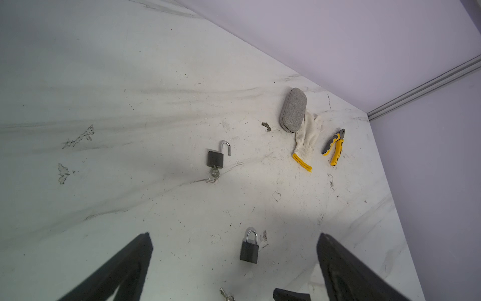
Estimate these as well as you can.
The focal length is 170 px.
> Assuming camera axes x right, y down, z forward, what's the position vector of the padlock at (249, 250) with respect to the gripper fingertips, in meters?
(0.025, 0.119, 0.208)
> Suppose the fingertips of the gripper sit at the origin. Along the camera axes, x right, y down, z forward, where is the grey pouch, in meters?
(0.158, -0.144, 0.373)
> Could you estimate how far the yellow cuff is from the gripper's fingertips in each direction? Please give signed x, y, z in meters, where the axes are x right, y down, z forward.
(0.175, -0.016, 0.357)
